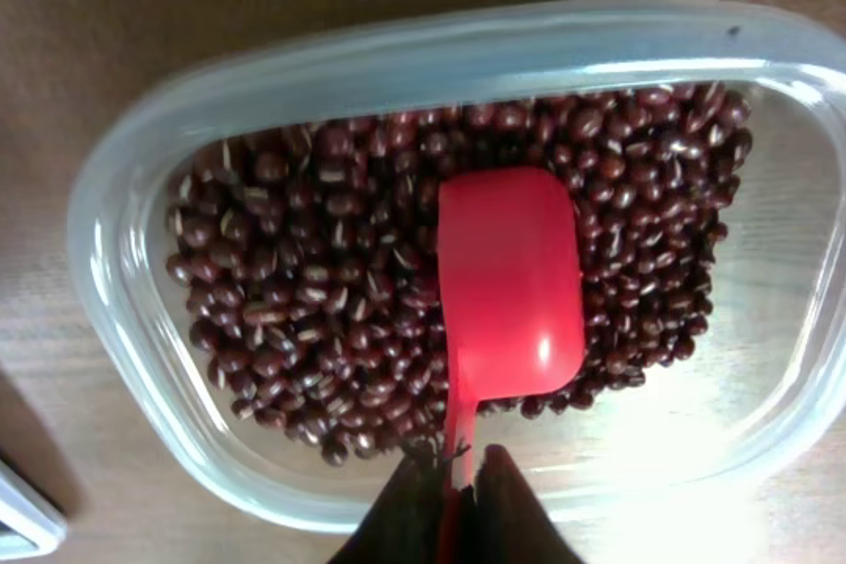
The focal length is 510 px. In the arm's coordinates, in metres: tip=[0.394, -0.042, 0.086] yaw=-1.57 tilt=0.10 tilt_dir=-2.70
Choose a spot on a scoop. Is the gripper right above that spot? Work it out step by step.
Scoop: pixel (508, 263)
Spot straight below the gripper: (459, 386)
Offset right in the image ≈ 0.010 m
Offset up in the image ≈ 0.027 m
Image right, in the arm's axes = (cos(yaw), sin(yaw)) = (cos(-1.57), sin(-1.57)) = (0.001, -1.000)
Image up, in the arm's axes = (-sin(yaw), cos(yaw)) = (1.000, 0.001)
Move = offset right * image right + offset up * image up = 0.010 * (0.001, -1.000) + 0.027 * (1.000, 0.001) = (0.027, -0.010) m
Target = tip + move = (0.394, -0.042) + (0.027, -0.010) = (0.421, -0.052) m
Length of the move = sqrt(0.027^2 + (-0.010)^2) = 0.029 m
Lined up (within 0.02 m)? 0.029 >= 0.02, so no
